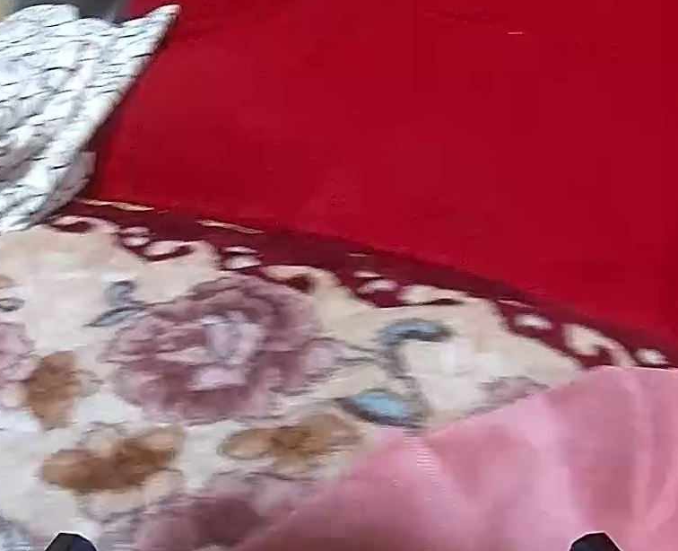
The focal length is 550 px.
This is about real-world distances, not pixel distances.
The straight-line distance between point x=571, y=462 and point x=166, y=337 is 0.238 m.
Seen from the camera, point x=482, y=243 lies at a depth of 0.442 m.
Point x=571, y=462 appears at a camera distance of 0.217 m.
